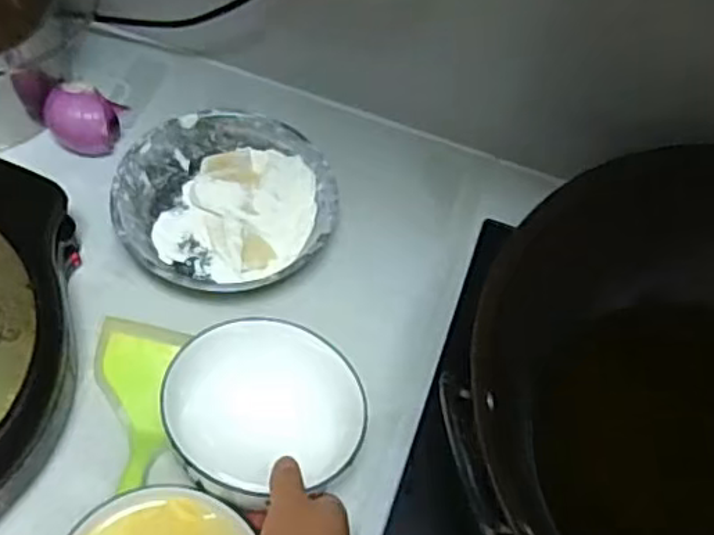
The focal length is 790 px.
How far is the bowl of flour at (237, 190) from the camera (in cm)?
68.1
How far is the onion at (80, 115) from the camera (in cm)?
72.2
